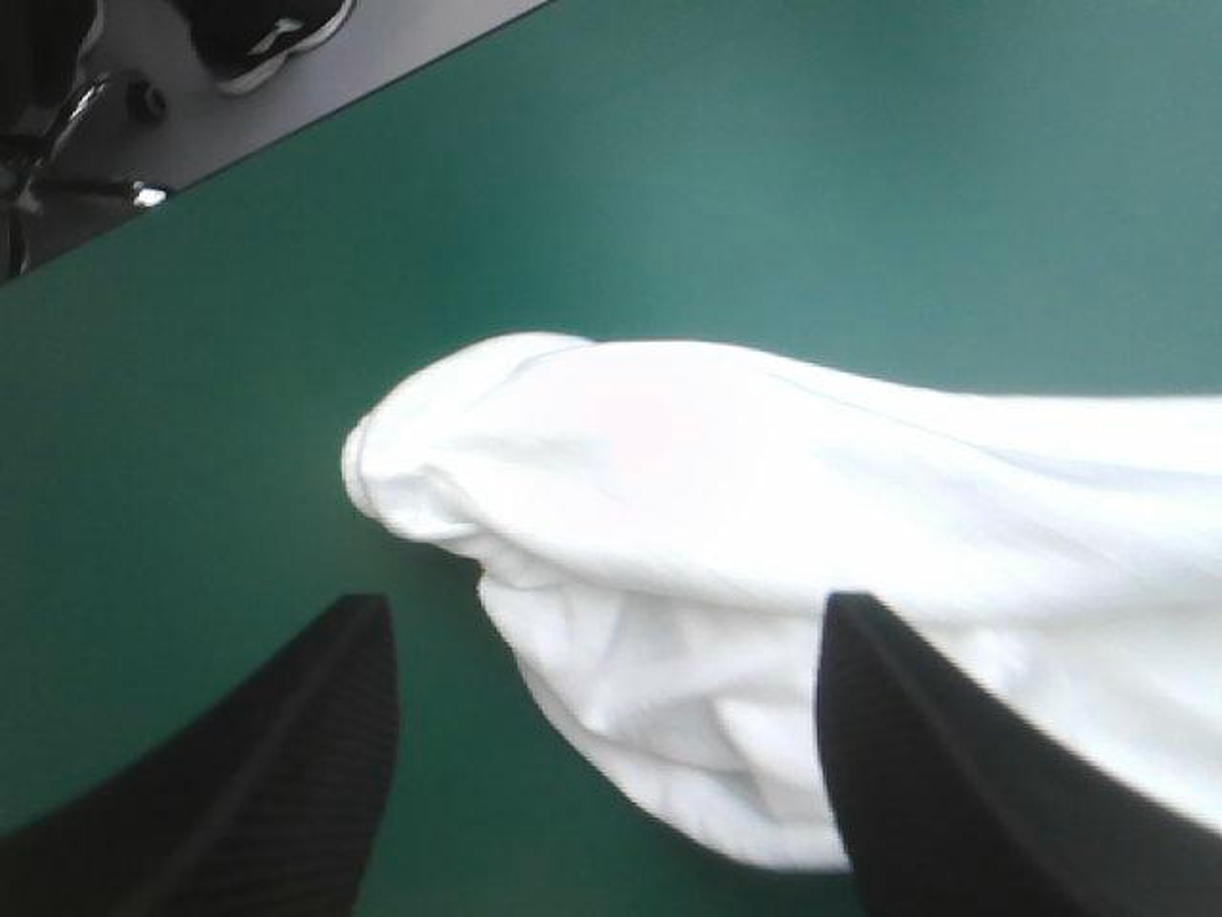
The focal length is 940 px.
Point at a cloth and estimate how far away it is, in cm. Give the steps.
Pixel: (663, 505)
Endpoints: (769, 865), (797, 362)
Apparent span = sqrt((797 - 769)^2 + (865 - 362)^2) = 504 px
Real span ≈ 14.5 cm
Distance from the camera = focal length * real span / apparent span = 940 * 14.5 / 504 = 27.0 cm
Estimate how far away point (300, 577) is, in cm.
33.6
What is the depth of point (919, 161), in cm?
31.1
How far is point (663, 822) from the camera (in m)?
0.28
